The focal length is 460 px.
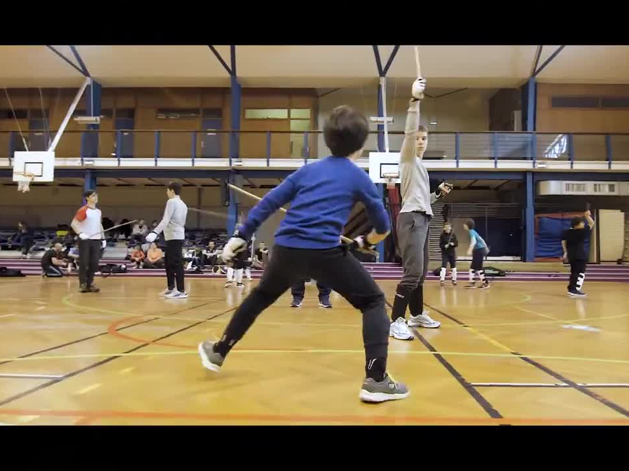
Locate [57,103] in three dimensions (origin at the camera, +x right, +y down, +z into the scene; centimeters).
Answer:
(-1017, -524, 1905)

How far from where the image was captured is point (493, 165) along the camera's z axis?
15.8 metres

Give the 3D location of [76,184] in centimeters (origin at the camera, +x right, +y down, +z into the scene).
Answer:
(-1036, -222, 2091)

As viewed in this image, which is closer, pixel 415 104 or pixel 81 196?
pixel 415 104

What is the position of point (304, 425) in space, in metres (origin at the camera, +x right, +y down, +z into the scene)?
(-0.04, 0.71, 1.73)

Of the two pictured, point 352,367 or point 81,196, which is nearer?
point 352,367

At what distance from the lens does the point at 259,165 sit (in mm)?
16367

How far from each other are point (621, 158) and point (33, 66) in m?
21.4

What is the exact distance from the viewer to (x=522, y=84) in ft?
54.5

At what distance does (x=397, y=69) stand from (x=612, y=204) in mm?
9477

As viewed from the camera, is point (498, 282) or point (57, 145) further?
point (57, 145)

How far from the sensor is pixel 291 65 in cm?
1693

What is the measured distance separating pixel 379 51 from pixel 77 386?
1571 centimetres

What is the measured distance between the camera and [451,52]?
1583 centimetres

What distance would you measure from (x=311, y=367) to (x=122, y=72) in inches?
701

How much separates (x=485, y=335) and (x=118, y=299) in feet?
17.9

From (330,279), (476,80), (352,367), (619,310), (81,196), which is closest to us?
(330,279)

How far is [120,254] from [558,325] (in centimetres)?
1694

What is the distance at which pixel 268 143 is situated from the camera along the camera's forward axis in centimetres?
1649

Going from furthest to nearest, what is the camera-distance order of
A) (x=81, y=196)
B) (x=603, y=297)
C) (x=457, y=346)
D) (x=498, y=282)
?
(x=81, y=196) → (x=498, y=282) → (x=603, y=297) → (x=457, y=346)

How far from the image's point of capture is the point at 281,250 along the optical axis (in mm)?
2240

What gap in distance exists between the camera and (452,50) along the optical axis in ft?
51.5

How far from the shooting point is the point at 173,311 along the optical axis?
5.80 metres
